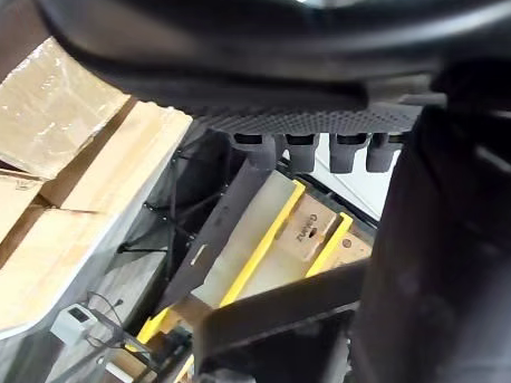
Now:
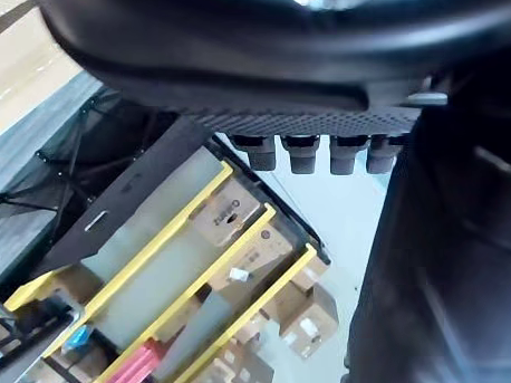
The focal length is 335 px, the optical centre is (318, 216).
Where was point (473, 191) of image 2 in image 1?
on the gripper
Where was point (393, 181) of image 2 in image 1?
on the gripper
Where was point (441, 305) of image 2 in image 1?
on the gripper
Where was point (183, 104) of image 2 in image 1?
on the gripper
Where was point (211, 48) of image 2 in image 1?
on the gripper
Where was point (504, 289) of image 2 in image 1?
on the gripper
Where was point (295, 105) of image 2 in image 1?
on the gripper
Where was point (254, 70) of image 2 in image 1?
on the gripper
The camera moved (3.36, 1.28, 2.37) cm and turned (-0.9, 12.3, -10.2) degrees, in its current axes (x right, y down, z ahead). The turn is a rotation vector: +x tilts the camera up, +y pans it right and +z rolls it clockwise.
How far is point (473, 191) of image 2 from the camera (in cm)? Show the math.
Match in image 1: it moves with the camera, so can't triangulate
Depth by eye ≈ 4.9 cm
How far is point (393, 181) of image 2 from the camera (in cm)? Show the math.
Match in image 1: it moves with the camera, so can't triangulate
Depth by eye ≈ 6.5 cm
